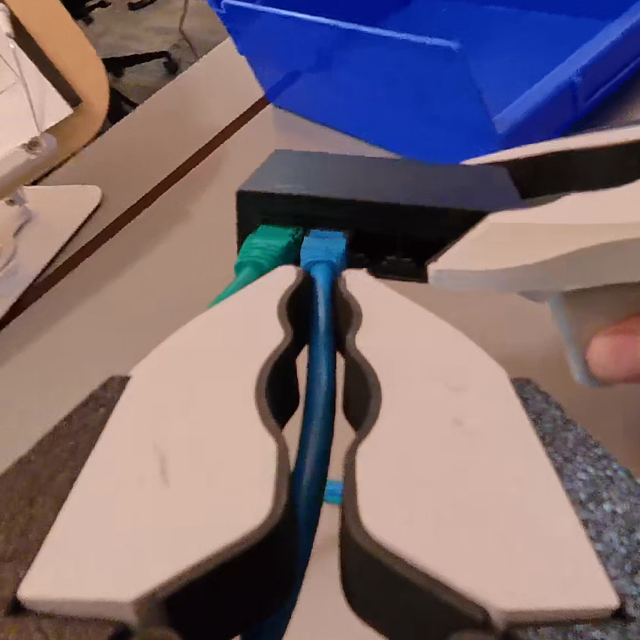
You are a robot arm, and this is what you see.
I'm trying to figure out if the spot at pixel (208,407) or the blue bin at pixel (494,11) is closer to the camera. Which?
(A) the spot at pixel (208,407) (B) the blue bin at pixel (494,11)
A
the camera and the spot at pixel (173,22) less than 120cm apart?
(A) No (B) Yes
A
Please report the distance between the lens and the spot at pixel (302,190).
(A) 17.1cm (B) 8.7cm
A
At what distance from the camera does the spot at pixel (597,273) appear?
(A) 52.8cm (B) 23.1cm (C) 15.3cm (D) 34.9cm
C
distance from camera to the spot at pixel (126,292)?
(A) 77.9cm (B) 43.4cm
B
How much distance lies between the spot at pixel (597,273) and the spot at pixel (126,292), point to point?
(A) 71.8cm (B) 301.1cm (C) 147.0cm (D) 35.1cm
D
Give the depth of the spot at pixel (136,101) relative to the camera.
(A) 247.2cm (B) 410.5cm
A
